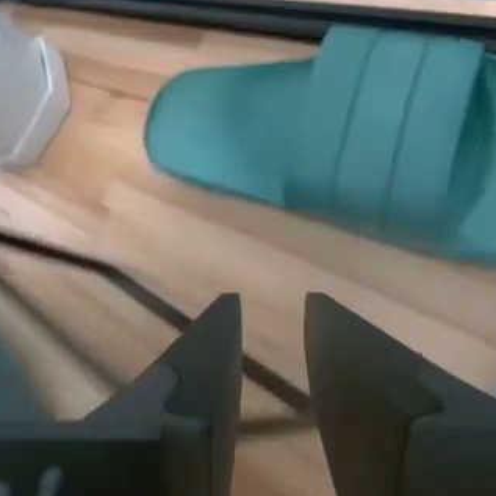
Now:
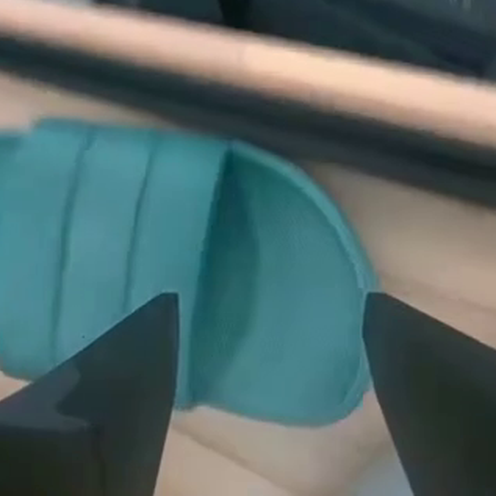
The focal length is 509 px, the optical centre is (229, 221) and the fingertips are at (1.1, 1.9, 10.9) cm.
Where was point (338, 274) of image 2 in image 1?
out of view
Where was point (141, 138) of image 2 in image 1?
[417, 39]
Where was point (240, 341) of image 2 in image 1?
[477, 200]
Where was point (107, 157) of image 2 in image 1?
[390, 50]
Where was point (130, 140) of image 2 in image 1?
[409, 40]
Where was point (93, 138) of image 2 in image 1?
[378, 41]
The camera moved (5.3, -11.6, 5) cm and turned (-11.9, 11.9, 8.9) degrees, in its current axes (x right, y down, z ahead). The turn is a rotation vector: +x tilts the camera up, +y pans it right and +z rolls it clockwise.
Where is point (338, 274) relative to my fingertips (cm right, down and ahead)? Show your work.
Same point in image 1: out of view, so can't triangulate
Estimated depth ≈ 17.0 cm
Right of the camera = (x - centre x) · depth / focal length = (338 - 229) · 17.0 / 509 = 3.6 cm
Down from the camera = (y - centre y) · depth / focal length = (274 - 221) · 17.0 / 509 = 1.8 cm
Offset = (right, down, depth) - fingertips = (3.6, 1.8, 17.0) - (1.1, 1.9, 10.9) = (2.5, -0.1, 6.1) cm
Between the fingers? no
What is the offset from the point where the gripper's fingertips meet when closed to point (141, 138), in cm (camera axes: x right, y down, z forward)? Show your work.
Same point in image 1: (417, 39)
Lens distortion: small
Corrected for the turn = (417, 39) rotated by (11.9, -11.9, -8.9) degrees = (277, -100)
Shift in y = -100 - 138 = -238 px
Pixels from centre = -100 - 221 = -321 px
Depth = (focal length · move down - pixels from centre · move ahead) / shift = (509 · (-11.6) - (-321) · 5) / (-238) = (-5904.4 - (-1605)) / (-238) = -4299.4 / (-238) = 18.1 cm
Right of the camera = (x - centre x) · depth / focal length = (141 - 229) · 18.1 / 509 = -3.1 cm
Down from the camera = (y - centre y) · depth / focal length = (138 - 221) · 18.1 / 509 = -3.0 cm
Offset = (right, down, depth) - fingertips = (-3.1, -3.0, 18.1) - (1.1, 1.9, 10.9) = (-4.2, -4.9, 7.2) cm
Between the fingers? no
